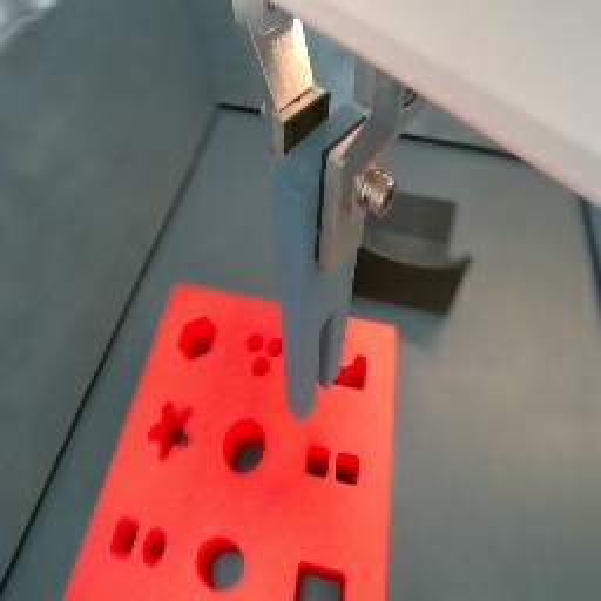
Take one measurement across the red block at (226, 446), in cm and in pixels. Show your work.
Physical size ~ 22.8 cm
Edge pixels: (122, 443), (391, 453)
Size in pixels = sqrt((391 - 122)**2 + (453 - 443)**2) = 269 px
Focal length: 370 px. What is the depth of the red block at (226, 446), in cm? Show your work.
Distance from the camera = focal length * physical size / size in pixels = 370 * 22.8 / 269 = 31.4 cm
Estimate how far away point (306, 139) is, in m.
0.13
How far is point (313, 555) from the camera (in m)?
0.27
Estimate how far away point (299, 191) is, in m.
0.12
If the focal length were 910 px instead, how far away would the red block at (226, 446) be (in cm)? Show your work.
Distance from the camera = focal length * physical size / size in pixels = 910 * 22.8 / 269 = 77.1 cm
